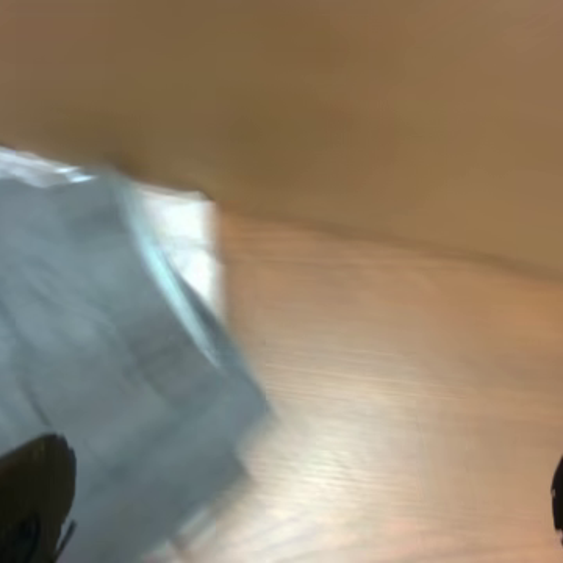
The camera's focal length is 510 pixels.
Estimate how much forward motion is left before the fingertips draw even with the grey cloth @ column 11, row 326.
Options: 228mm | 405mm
228mm
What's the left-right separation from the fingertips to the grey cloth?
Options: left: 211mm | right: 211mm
left: 211mm
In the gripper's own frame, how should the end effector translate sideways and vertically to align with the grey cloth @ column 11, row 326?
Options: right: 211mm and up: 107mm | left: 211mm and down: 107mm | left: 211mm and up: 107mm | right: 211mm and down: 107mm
left: 211mm and down: 107mm
